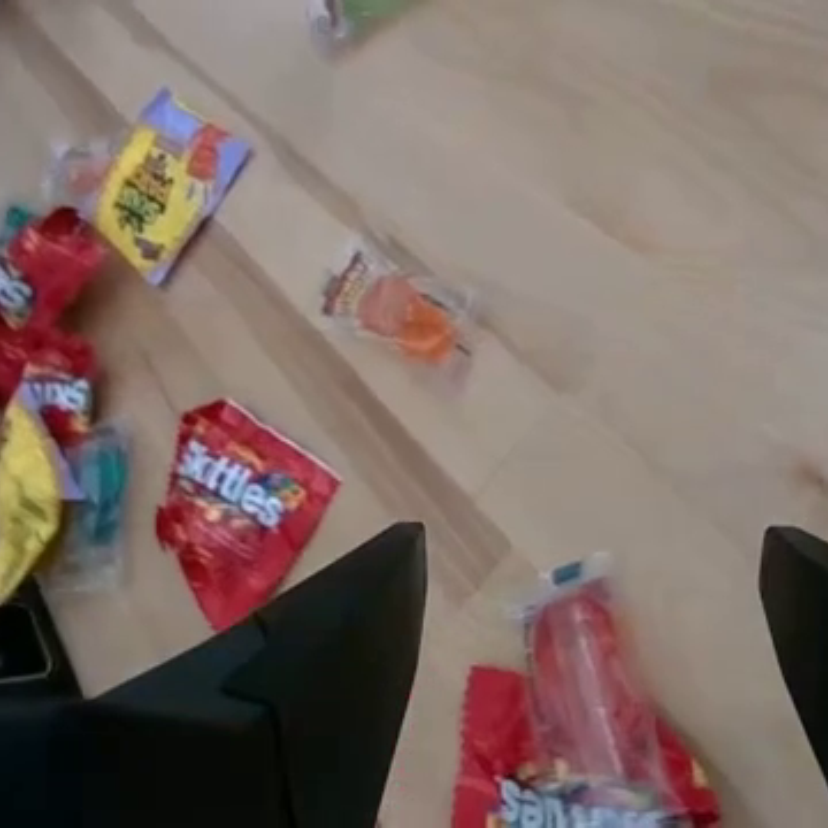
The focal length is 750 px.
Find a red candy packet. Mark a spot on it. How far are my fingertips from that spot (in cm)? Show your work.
Where the fingertips would meet: pixel (597, 546), depth ≈ 10.9 cm
Red candy packet: pixel (251, 486), depth ≈ 27.6 cm
Ahead = object depth - fingertip depth = 27.6 - 10.9 = 16.7 cm
Right of the fingertips ≈ -11.2 cm
Down from the fingertips ≈ 0.6 cm
Total distance = sqrt(ahead^2 + right^2 + down^2) = sqrt(16.7^2 + (-11.2)^2 + 0.6^2) = 20.1 cm
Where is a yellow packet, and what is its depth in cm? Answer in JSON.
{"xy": [31, 491], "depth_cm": 32.1}
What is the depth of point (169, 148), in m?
0.357
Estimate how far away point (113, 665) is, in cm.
30.5
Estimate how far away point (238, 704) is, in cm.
5.6
